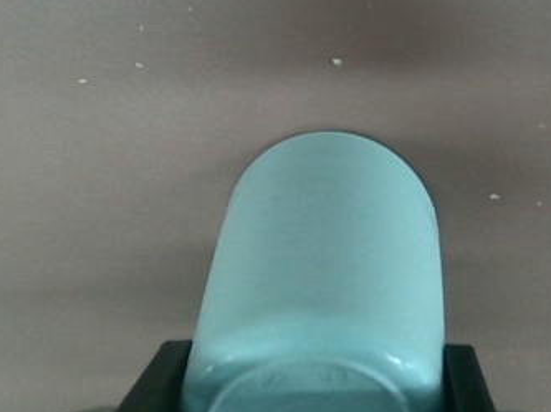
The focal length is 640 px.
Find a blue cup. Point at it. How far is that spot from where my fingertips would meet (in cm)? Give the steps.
Where the fingertips would meet: at (322, 376), depth ≈ 16.4 cm
Blue cup: at (315, 364), depth ≈ 12.5 cm
Forward = object depth - fingertip depth = 12.5 - 16.4 = -3.9 cm
Right of the fingertips ≈ 0.1 cm
Down from the fingertips ≈ -1.7 cm
Total distance = √(forward² + right² + down²) = √((-3.9)² + 0.1² + (-1.7)²) = 4.3 cm
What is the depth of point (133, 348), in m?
0.22
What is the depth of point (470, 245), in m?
0.21
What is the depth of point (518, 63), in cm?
18.8
